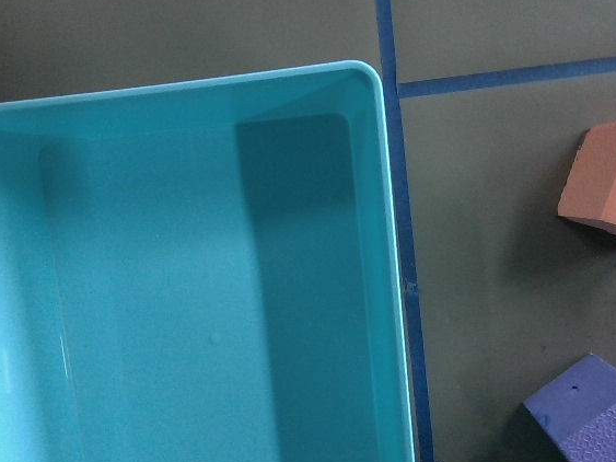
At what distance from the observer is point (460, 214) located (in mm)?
354

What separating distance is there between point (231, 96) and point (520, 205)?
0.688 feet

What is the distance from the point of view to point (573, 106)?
0.35m

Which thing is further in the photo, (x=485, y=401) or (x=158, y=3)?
(x=485, y=401)

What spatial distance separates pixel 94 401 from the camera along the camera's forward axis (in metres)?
0.37

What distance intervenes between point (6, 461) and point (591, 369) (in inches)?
15.06

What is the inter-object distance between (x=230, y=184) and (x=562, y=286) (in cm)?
24.2

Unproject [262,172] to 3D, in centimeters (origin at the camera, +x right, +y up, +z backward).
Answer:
(-3.2, 4.0, -35.1)

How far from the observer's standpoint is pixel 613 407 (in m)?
0.31

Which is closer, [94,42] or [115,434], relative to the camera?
[94,42]

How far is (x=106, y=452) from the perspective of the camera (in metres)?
0.37

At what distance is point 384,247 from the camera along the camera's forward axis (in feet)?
0.89

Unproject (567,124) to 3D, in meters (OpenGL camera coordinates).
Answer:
(0.174, 0.072, -0.347)

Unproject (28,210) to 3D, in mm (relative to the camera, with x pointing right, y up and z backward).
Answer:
(-191, 14, -345)

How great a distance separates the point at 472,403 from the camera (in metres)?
0.37

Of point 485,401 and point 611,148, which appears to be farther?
point 485,401

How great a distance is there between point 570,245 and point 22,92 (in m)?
0.40

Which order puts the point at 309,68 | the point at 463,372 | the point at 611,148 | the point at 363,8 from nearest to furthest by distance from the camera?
the point at 309,68
the point at 611,148
the point at 363,8
the point at 463,372

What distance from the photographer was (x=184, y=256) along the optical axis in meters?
0.36

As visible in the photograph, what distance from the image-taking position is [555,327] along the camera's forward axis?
0.36 metres

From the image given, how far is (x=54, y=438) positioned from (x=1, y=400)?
0.206 ft

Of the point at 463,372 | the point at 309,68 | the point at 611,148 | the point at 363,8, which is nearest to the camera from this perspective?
the point at 309,68

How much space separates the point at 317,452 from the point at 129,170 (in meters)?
0.24
